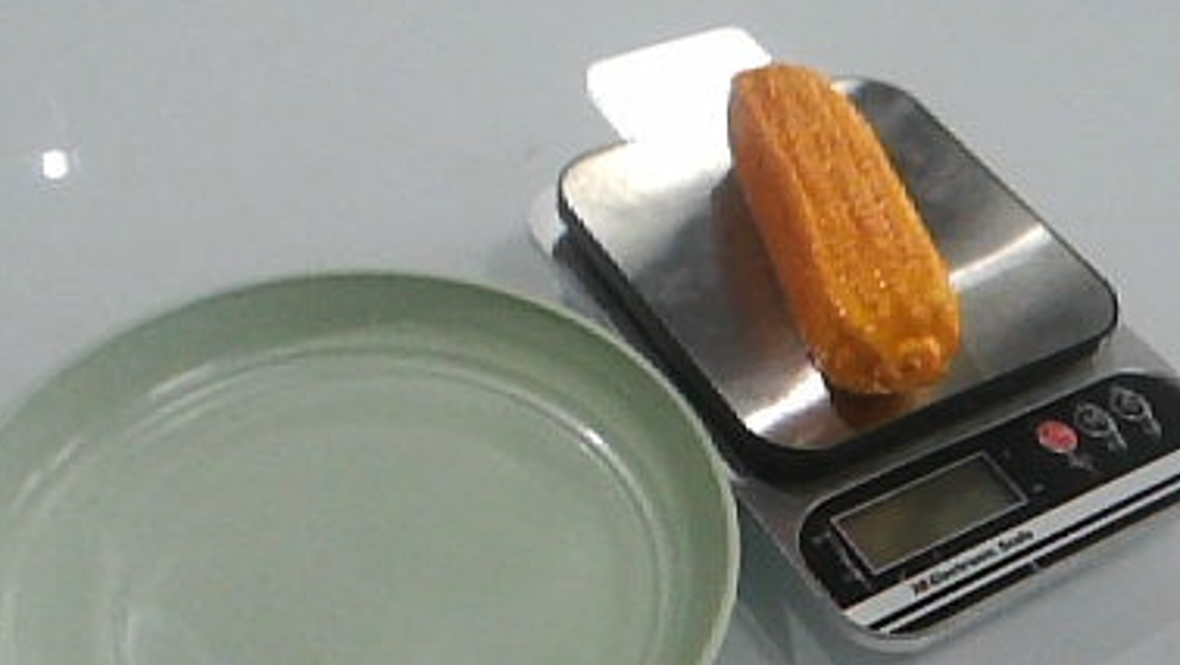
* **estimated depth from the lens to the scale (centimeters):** 42.9
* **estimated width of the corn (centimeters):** 4.4
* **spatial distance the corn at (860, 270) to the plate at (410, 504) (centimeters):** 14.1
